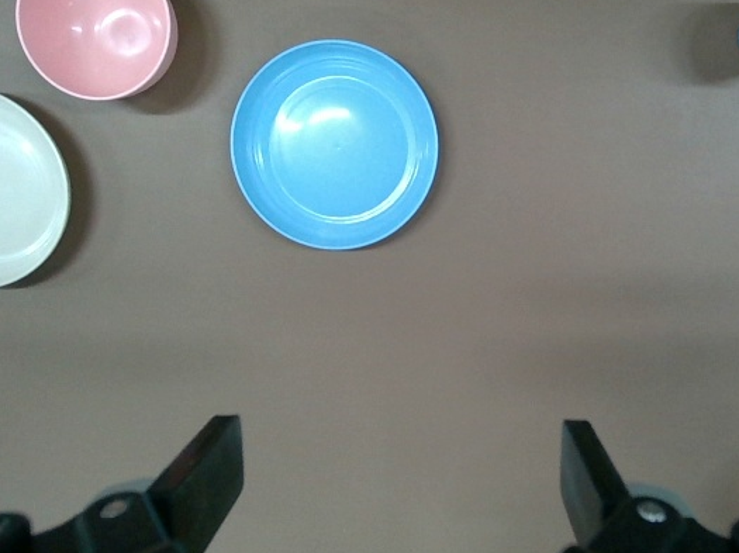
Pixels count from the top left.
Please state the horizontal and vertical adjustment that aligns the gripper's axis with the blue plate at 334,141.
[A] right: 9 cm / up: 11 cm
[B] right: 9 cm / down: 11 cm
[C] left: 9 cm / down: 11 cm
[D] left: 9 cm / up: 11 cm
D
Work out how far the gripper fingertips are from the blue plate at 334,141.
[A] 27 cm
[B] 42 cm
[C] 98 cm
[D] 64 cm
B
